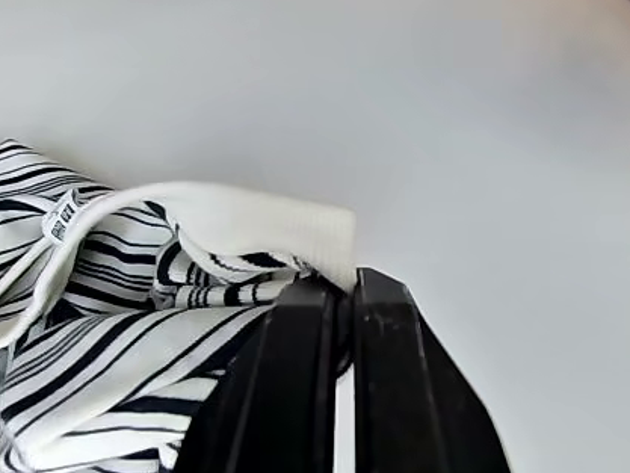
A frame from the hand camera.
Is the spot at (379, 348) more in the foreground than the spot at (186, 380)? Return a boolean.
true
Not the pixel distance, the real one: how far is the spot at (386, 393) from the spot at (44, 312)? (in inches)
6.0
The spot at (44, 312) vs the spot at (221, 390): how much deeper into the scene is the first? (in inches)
4.2
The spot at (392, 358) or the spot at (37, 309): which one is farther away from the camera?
spot at (37, 309)
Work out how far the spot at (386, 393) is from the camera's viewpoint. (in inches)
2.3
